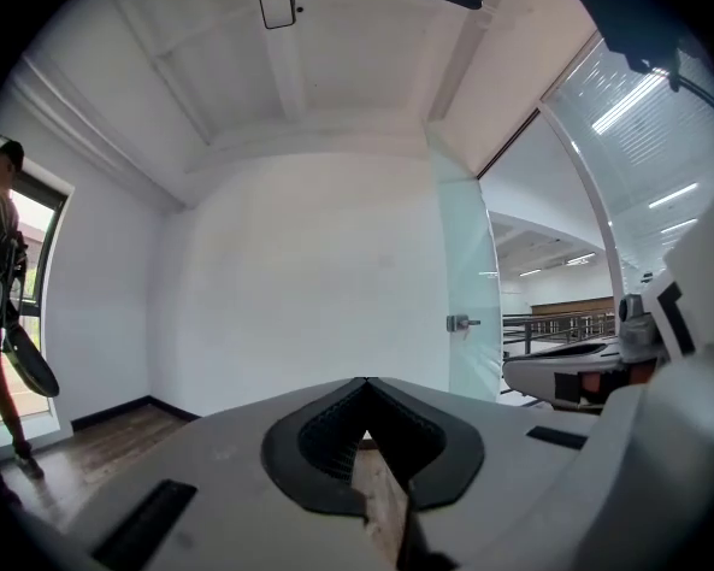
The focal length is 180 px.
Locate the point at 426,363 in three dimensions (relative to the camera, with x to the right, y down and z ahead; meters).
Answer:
(0.510, 0.572, 1.216)

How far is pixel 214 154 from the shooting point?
1.501 meters

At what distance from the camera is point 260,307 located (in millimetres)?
1240

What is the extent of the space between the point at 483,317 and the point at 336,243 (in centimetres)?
112.2

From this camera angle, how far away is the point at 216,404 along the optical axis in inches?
42.85

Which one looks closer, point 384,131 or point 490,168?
point 490,168

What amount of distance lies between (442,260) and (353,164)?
1.164 m

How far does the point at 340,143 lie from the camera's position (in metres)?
1.584

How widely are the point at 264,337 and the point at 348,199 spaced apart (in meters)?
1.254

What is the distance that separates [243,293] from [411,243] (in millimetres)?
1339

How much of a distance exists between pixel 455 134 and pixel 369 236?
1792mm

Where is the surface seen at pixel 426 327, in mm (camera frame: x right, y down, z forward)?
(513, 307, 1262)

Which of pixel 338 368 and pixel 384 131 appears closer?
pixel 338 368

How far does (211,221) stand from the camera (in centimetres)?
134.4

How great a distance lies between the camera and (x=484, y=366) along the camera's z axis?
3.085ft

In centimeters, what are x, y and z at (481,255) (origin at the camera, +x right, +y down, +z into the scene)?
(83.0, -20.2, 106.6)

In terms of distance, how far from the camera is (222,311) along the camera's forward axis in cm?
122.1

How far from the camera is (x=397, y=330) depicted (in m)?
1.251

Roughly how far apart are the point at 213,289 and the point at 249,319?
0.418 m

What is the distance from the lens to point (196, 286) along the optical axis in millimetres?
1244
